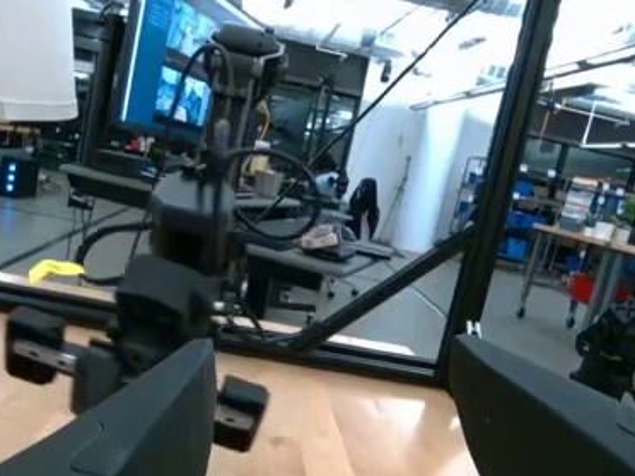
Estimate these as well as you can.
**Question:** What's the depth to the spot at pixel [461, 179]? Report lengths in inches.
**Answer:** 194.4 inches

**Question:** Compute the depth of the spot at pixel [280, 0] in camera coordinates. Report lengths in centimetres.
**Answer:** 492.4 centimetres

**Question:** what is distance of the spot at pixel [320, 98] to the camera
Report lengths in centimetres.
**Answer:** 470.2 centimetres

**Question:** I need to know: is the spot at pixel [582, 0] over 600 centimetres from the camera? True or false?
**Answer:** False

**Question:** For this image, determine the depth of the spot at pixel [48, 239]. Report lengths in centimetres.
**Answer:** 416.0 centimetres

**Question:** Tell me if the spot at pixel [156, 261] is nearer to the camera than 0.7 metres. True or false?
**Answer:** True

